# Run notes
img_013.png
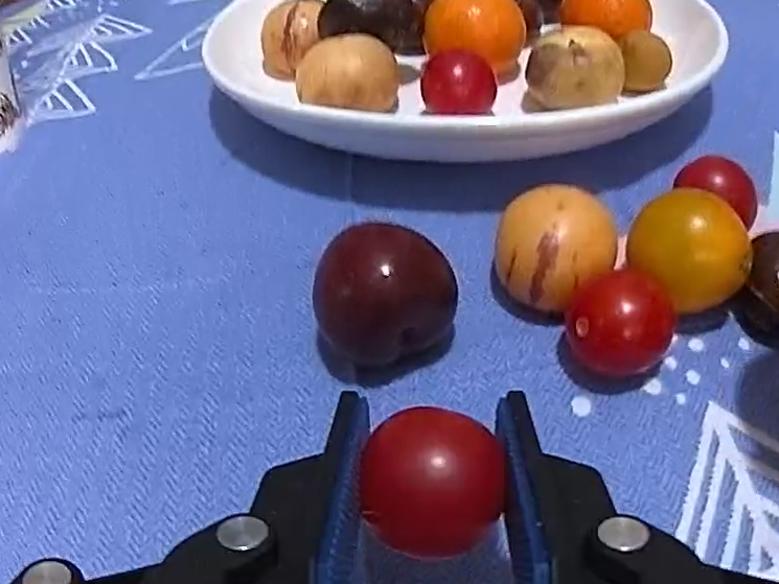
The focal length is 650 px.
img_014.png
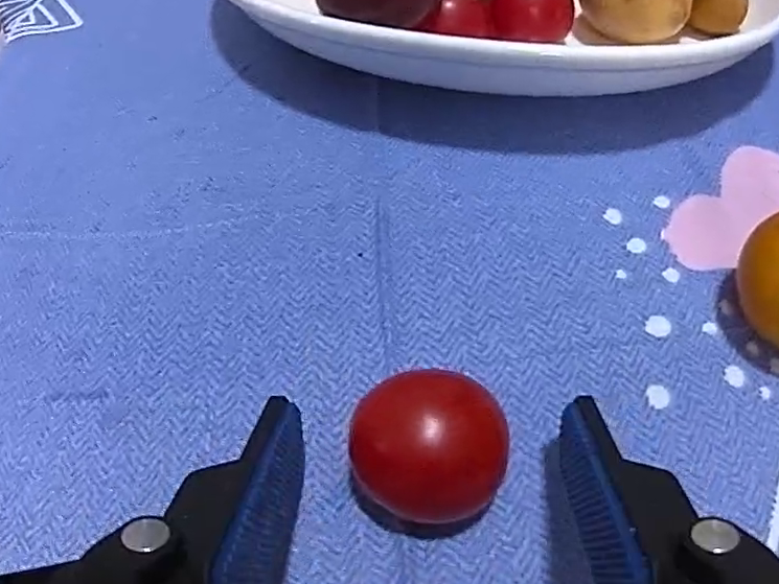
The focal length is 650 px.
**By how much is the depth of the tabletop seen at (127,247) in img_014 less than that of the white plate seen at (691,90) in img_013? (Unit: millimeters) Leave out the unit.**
54

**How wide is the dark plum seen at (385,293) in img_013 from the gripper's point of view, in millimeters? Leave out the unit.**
40

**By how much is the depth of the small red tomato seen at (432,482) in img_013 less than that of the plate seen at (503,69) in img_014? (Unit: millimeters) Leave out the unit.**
75

